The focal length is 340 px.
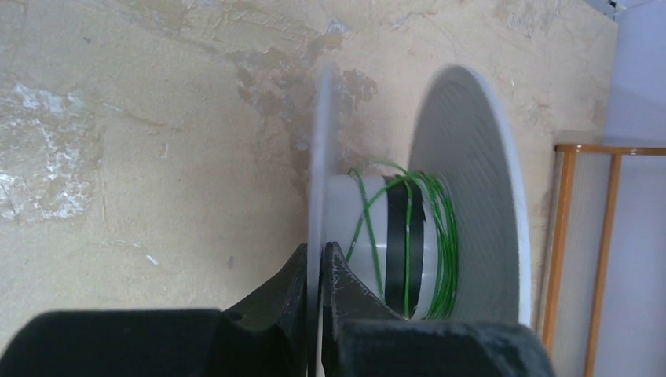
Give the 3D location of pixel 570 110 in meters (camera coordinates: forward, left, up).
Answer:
(0.508, -0.353, 0.124)

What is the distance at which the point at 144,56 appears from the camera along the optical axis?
20.8 cm

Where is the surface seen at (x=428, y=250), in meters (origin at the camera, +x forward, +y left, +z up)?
(0.160, -0.043, -0.028)

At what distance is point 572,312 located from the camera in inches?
22.46

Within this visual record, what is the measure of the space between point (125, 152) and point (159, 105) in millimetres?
36

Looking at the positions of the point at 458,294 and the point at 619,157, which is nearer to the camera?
the point at 458,294

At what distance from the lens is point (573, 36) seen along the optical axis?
48.6 cm

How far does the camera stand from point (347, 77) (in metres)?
0.289

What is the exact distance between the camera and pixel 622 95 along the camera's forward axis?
1.922 feet

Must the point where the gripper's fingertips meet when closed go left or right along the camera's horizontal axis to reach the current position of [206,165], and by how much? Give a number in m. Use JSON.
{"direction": "left", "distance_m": 0.085}

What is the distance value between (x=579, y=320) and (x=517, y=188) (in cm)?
64.4

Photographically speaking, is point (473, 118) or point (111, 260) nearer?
point (473, 118)

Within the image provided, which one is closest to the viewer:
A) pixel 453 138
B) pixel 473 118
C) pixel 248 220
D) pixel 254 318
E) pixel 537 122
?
pixel 254 318

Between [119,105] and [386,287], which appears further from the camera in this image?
[119,105]

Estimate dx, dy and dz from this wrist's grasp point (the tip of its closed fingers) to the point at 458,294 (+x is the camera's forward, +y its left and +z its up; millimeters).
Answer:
(2, -61, -21)

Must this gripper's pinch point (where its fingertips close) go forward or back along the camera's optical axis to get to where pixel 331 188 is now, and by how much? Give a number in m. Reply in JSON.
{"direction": "forward", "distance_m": 0.018}

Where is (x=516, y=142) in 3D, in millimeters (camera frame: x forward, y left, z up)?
(438, -233, 64)

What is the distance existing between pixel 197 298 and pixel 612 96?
2.382ft

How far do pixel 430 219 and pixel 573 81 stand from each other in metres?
0.493

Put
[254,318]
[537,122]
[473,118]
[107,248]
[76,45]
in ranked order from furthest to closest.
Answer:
[537,122]
[107,248]
[76,45]
[473,118]
[254,318]

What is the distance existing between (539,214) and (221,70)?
47.1 centimetres

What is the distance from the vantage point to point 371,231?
159mm

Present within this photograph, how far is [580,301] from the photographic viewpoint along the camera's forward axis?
22.95 inches

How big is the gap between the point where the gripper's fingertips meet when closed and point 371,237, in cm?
2.6

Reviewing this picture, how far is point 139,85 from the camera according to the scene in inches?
8.23

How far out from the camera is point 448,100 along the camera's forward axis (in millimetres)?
174
